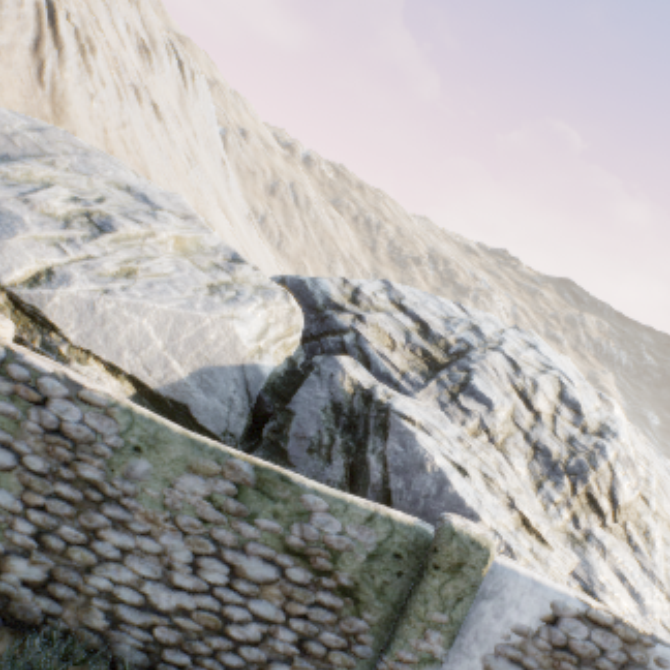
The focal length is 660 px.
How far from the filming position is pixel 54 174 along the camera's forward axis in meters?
13.2

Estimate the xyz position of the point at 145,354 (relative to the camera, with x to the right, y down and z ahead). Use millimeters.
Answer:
(-2770, 377, 10567)

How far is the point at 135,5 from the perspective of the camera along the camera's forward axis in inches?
2774

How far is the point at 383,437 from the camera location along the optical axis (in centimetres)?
1048

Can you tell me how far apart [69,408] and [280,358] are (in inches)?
203

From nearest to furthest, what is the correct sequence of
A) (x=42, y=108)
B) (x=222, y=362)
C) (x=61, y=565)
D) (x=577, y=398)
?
(x=61, y=565), (x=222, y=362), (x=577, y=398), (x=42, y=108)

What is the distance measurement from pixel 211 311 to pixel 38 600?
505cm

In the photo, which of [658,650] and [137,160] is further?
[137,160]

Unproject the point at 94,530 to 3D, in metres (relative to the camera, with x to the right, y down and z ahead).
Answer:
(-2.73, 2.31, 7.93)

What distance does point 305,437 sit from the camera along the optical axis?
10.4 metres

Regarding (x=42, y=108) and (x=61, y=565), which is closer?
(x=61, y=565)

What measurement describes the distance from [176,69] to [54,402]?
7108 cm

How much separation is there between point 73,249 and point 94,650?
234 inches

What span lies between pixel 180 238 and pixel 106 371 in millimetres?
3883

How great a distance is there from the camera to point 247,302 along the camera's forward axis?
12.2 metres

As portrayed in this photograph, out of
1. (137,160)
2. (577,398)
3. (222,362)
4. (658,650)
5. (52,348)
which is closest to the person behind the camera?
(658,650)

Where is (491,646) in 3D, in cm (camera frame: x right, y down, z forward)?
(185, 371, 731)

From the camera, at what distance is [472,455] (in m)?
11.5

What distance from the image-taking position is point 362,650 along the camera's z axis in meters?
7.51

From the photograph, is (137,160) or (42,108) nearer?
(42,108)

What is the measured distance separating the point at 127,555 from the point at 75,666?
1.38 meters

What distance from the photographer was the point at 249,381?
1157 centimetres

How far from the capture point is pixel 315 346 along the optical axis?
15.2m
